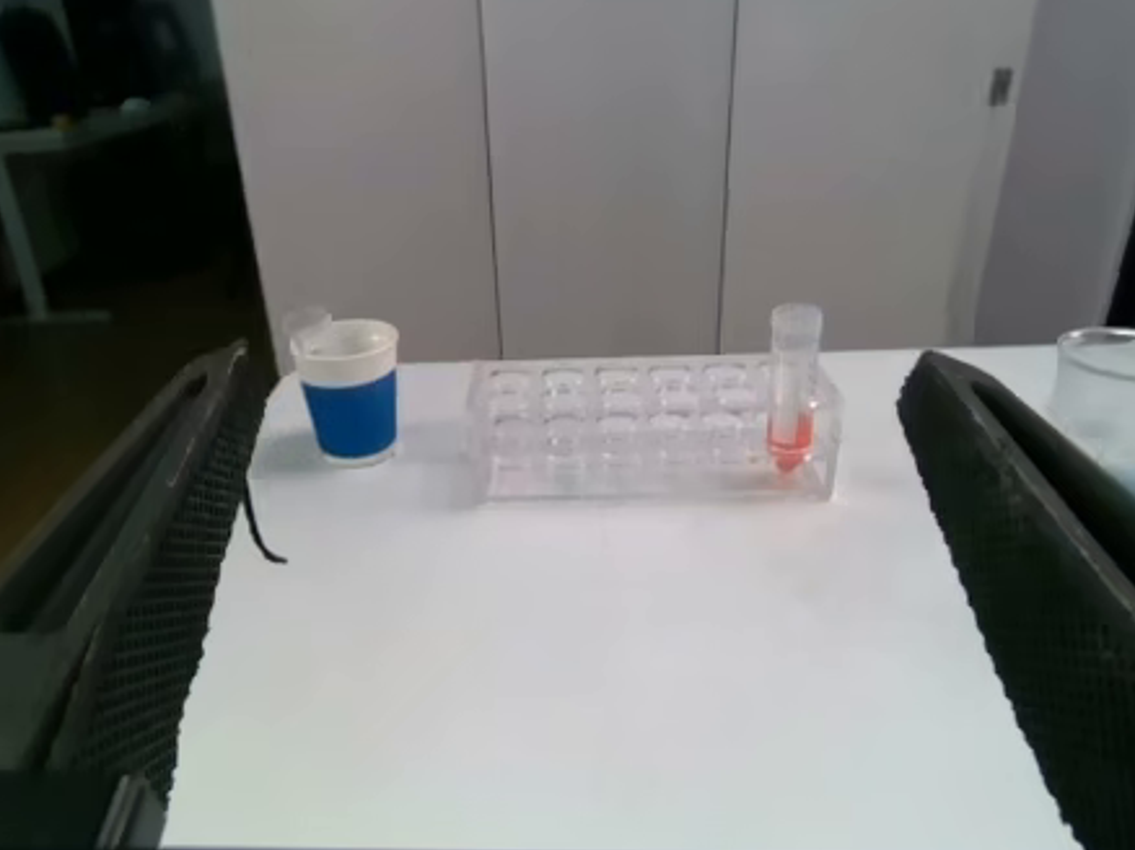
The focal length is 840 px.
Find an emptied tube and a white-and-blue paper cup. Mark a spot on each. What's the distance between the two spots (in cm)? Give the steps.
Emptied tube: pixel (796, 317), depth ≈ 51.8 cm
White-and-blue paper cup: pixel (343, 351), depth ≈ 62.1 cm
Offset across the image ≈ 30.0 cm
Depth offset = 62.1 - 51.8 = 10.3 cm
Total distance = sqrt(offset across the image^2 + depth offset^2) = sqrt(30.0^2 + 10.3^2) = 31.7 cm
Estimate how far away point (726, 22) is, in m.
1.29
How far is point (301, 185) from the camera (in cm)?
132.1
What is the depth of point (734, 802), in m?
0.35
